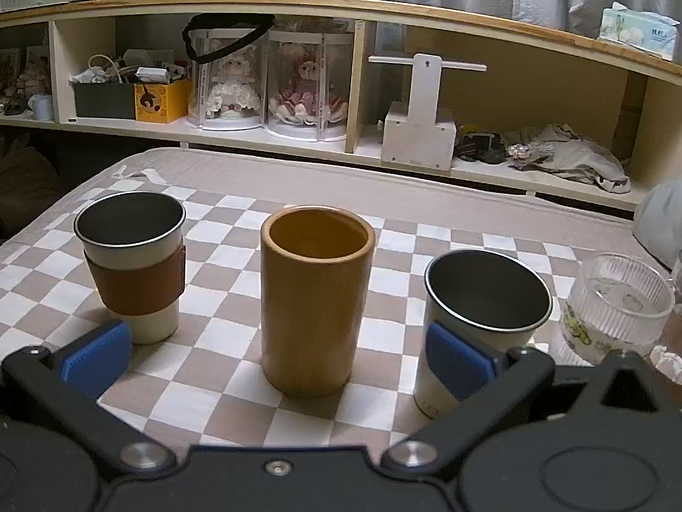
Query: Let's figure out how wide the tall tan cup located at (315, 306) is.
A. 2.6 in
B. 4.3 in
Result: A
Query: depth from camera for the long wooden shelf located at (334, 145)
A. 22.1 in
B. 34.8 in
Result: B
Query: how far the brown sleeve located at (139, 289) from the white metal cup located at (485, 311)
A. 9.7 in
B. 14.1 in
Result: A
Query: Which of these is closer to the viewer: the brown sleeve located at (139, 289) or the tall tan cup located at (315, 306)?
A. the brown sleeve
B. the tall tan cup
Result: B
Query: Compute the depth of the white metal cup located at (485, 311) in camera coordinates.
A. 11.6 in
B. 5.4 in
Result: A
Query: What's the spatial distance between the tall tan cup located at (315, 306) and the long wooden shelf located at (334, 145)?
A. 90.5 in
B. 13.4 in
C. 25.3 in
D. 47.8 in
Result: C
